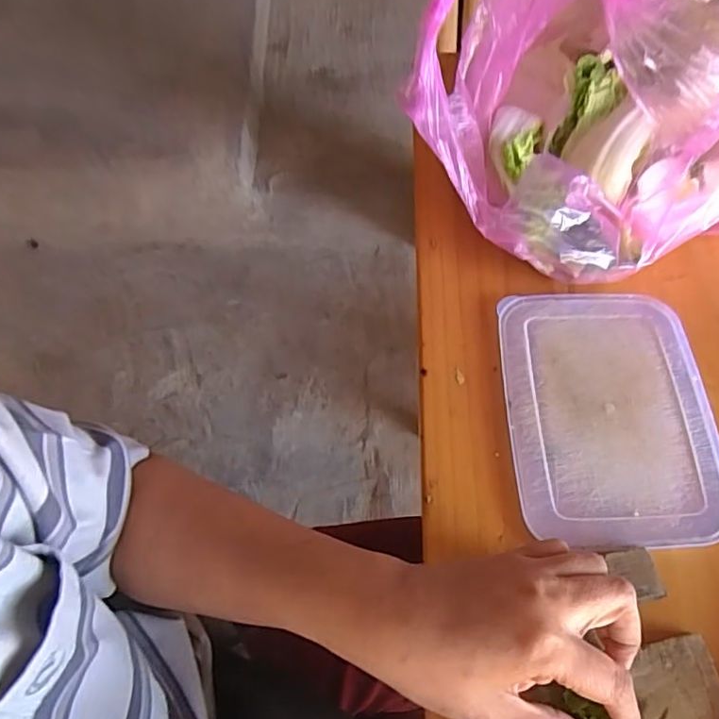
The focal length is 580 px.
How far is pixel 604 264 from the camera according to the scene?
15.44 inches

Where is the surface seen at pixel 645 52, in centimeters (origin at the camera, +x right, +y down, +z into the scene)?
(16.7, -17.6, 33.2)

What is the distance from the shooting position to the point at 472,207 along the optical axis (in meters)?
0.404

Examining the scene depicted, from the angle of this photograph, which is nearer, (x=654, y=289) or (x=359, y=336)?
(x=654, y=289)

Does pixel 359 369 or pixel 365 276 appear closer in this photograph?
pixel 359 369

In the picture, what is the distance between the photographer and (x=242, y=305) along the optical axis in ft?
4.751

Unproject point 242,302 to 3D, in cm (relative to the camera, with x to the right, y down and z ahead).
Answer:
(-26.5, -12.7, 147.1)

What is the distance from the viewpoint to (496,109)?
0.463 metres

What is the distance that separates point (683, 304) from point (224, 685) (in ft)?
1.421

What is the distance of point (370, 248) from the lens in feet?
4.984

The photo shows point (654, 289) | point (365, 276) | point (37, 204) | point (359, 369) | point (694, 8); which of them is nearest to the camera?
point (694, 8)

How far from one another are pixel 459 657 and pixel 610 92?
0.411m

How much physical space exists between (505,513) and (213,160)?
58.34 inches

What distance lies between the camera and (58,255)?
62.77 inches

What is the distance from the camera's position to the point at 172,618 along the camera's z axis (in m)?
0.383

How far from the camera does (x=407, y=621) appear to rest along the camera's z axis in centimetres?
24.8

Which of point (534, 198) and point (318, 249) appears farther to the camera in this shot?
point (318, 249)

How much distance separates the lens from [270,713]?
37.7 centimetres

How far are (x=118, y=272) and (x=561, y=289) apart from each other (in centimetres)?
135.5

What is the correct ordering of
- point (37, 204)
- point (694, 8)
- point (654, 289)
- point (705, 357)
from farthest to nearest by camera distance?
point (37, 204)
point (654, 289)
point (705, 357)
point (694, 8)

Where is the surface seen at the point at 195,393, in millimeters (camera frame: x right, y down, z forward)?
(-341, 83, 1328)

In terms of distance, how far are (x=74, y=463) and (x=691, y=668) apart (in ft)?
1.115

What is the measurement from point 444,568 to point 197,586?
0.138 meters
